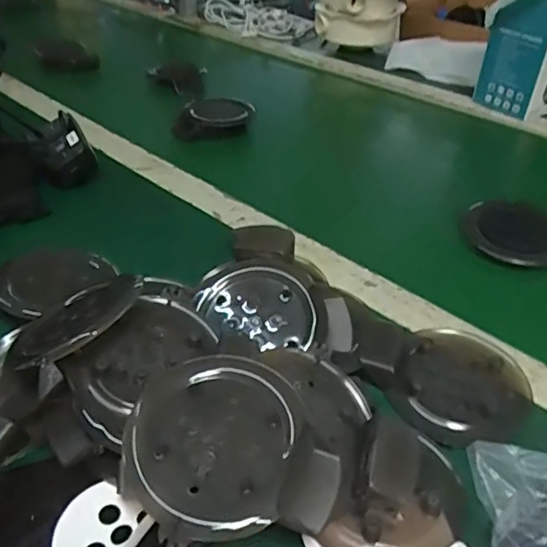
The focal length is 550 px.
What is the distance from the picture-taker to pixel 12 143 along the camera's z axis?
1.683ft

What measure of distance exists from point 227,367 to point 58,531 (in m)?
0.110

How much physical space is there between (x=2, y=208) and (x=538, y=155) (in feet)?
2.057

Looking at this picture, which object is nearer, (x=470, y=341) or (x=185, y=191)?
(x=470, y=341)

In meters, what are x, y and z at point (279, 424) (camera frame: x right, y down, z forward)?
(0.003, 0.075, 0.278)

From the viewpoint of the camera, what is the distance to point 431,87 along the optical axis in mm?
808

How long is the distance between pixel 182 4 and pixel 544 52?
0.677 m

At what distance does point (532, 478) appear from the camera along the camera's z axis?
29.8 cm

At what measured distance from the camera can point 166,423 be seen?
0.898ft

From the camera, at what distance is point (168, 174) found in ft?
1.869

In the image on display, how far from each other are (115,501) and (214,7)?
0.991 m

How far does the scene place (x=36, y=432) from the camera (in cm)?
30.7

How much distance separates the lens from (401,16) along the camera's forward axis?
92.2 cm

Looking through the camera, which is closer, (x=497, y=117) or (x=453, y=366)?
(x=453, y=366)

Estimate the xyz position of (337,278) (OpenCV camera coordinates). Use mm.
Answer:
(50, 4, 438)

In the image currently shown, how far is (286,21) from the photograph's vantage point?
102.7 cm

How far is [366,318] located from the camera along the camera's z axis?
372 millimetres

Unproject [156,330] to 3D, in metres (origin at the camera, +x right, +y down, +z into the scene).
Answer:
(-0.070, 0.034, 0.330)

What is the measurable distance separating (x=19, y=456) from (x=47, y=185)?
0.941ft

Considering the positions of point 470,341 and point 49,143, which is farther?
point 49,143

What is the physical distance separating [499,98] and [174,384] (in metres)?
0.630

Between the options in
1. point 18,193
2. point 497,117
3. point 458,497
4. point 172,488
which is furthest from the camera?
point 497,117

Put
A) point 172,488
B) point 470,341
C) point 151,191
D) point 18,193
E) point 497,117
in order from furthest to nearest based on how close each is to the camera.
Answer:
point 497,117, point 151,191, point 18,193, point 470,341, point 172,488
